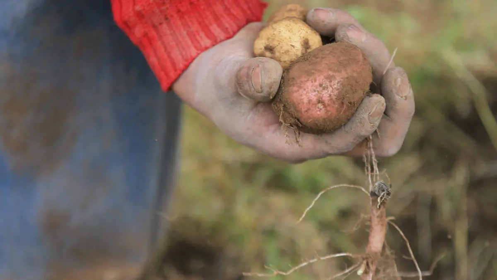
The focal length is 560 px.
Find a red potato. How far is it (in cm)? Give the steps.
Position in the image: (323, 87)
Edge pixels: (282, 121), (363, 54)
Size in pixels = sqrt((363 - 282)**2 + (121 - 54)**2) = 105 px
Physical size ~ 6.3 cm
Depth = focal length * physical size / size in pixels = 560 * 6.3 / 105 = 33.6 cm
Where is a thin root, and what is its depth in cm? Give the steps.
Position in the image: (298, 266)
Edge pixels: (244, 275), (359, 255)
Size in pixels = sqrt((359 - 244)**2 + (275 - 255)**2) = 117 px
Physical size ~ 7.7 cm
Depth = focal length * physical size / size in pixels = 560 * 7.7 / 117 = 36.9 cm
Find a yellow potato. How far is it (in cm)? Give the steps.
Position in the image: (286, 41)
Edge pixels: (253, 47), (319, 35)
Size in pixels = sqrt((319 - 253)**2 + (47 - 35)**2) = 67 px
Physical size ~ 4.2 cm
Depth = focal length * physical size / size in pixels = 560 * 4.2 / 67 = 35.1 cm
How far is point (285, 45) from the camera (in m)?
0.353
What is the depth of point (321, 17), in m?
0.360
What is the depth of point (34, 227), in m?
0.466
